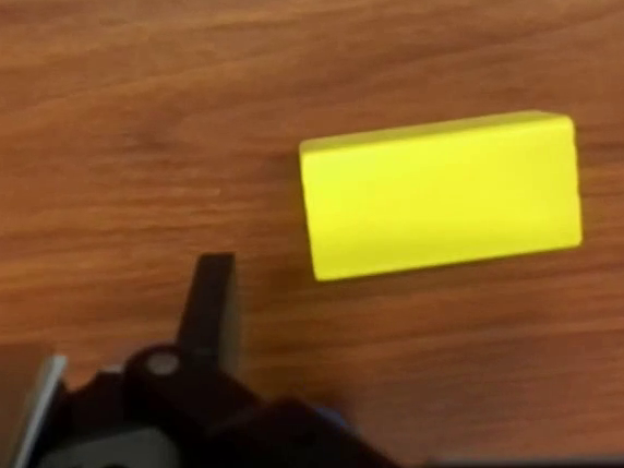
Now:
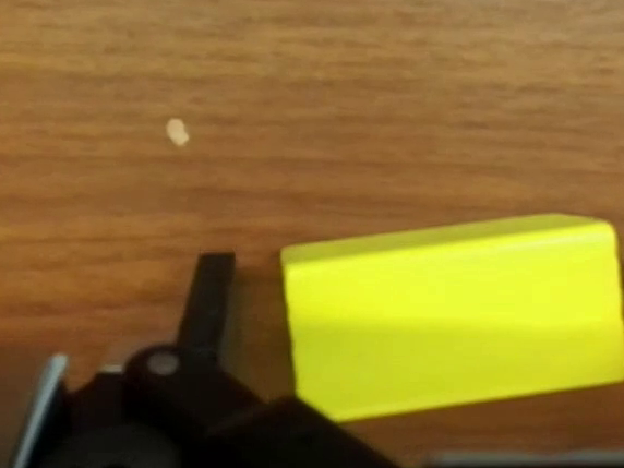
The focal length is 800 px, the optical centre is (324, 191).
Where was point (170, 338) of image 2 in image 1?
on the gripper
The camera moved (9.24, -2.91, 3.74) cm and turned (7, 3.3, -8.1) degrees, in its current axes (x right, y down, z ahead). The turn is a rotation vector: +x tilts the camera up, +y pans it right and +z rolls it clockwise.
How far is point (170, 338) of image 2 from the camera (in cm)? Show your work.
In image 1: it moves with the camera, so can't triangulate
Depth by eye ≈ 18.0 cm
